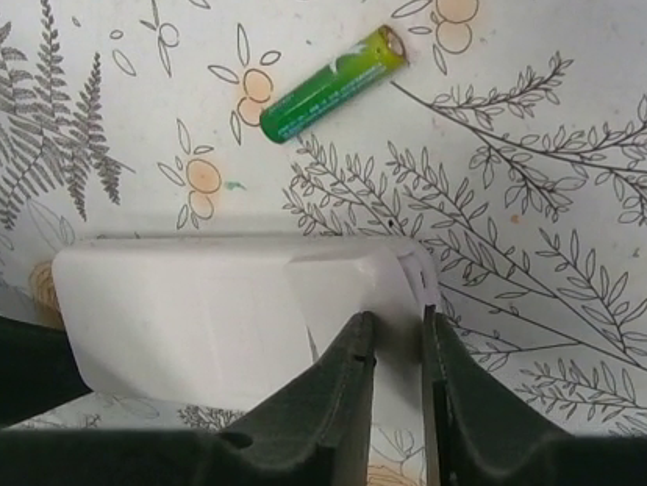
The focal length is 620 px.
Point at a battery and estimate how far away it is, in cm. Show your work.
Location: (377, 53)
Opposite edges: (320, 69), (343, 102)
Apparent span = √((343 - 320)² + (102 - 69)²) = 40 px
Physical span ≈ 1.0 cm
Depth = focal length × physical span / apparent span = 620 × 1.0 / 40 = 15.5 cm
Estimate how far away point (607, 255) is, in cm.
14.8
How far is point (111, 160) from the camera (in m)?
0.20
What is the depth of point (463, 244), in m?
0.16
